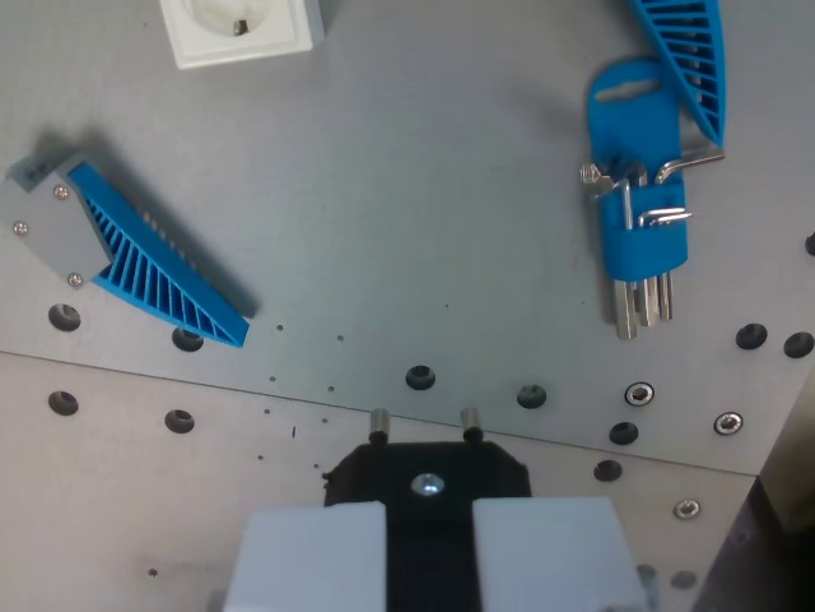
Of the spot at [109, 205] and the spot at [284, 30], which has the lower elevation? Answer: the spot at [109, 205]
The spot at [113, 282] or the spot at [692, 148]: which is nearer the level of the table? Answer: the spot at [692, 148]
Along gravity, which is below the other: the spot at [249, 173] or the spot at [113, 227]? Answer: the spot at [249, 173]
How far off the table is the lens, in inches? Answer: about 15.8 inches
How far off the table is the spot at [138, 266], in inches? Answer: about 1.3 inches
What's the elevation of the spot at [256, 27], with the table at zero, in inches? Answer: about 1.9 inches
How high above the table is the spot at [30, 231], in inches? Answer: about 1.6 inches
